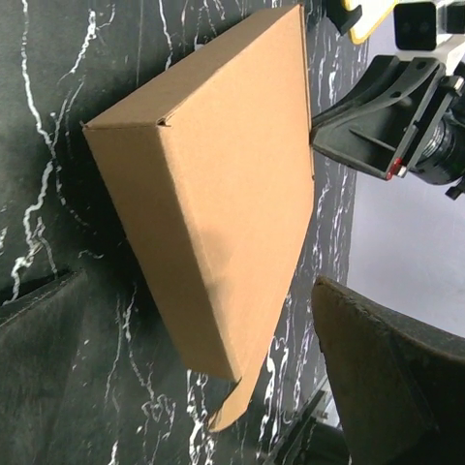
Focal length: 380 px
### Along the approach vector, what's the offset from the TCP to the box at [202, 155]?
2.8 cm ahead.

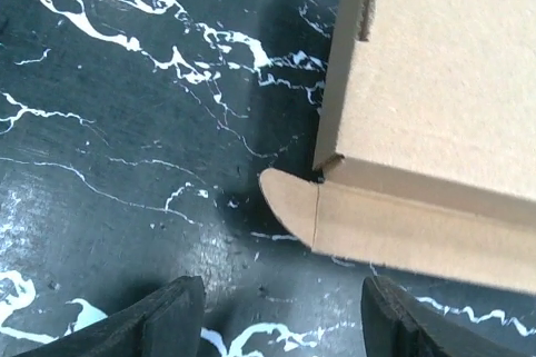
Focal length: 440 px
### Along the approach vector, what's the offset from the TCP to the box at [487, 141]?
4.0 cm ahead.

